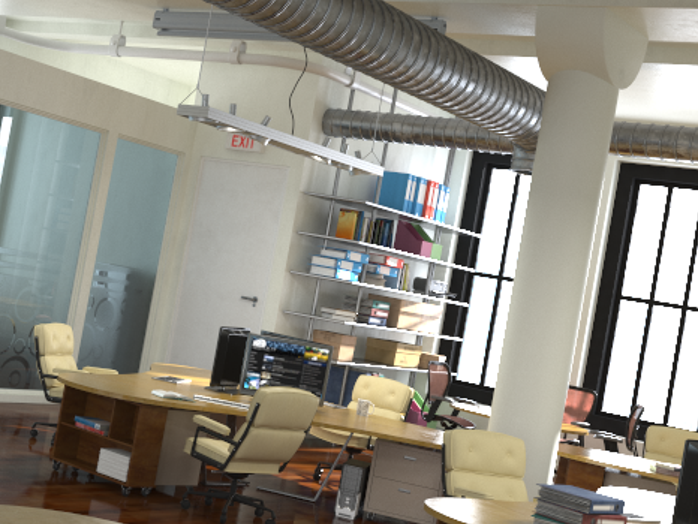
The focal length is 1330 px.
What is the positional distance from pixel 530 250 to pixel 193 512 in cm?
323

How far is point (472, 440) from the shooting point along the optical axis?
910 cm

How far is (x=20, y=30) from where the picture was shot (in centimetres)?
1645

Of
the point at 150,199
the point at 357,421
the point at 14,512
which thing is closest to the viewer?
the point at 14,512

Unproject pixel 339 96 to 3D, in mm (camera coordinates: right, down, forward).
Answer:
(-124, -1893, 15392)

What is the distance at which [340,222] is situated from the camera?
49.9ft

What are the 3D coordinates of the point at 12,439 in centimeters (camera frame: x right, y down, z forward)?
(-285, 153, 1113)

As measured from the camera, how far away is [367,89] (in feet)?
50.2

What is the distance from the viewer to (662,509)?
9260 millimetres

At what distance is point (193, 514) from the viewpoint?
956cm

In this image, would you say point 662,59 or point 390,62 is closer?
point 390,62

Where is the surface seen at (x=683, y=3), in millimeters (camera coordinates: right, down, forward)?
(2289, -1817, 9865)

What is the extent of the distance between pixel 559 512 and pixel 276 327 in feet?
26.3

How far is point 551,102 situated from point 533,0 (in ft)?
2.58

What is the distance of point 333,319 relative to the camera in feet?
48.7

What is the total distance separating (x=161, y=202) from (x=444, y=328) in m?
4.66

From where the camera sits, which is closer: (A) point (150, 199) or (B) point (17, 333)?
(B) point (17, 333)

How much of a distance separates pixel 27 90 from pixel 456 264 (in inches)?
281

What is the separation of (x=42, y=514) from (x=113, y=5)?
878cm

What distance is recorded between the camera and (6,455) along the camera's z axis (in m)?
10.3

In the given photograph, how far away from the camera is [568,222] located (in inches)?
411

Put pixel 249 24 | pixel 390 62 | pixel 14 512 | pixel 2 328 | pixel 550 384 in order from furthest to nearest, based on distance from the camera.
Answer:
pixel 2 328, pixel 249 24, pixel 550 384, pixel 390 62, pixel 14 512
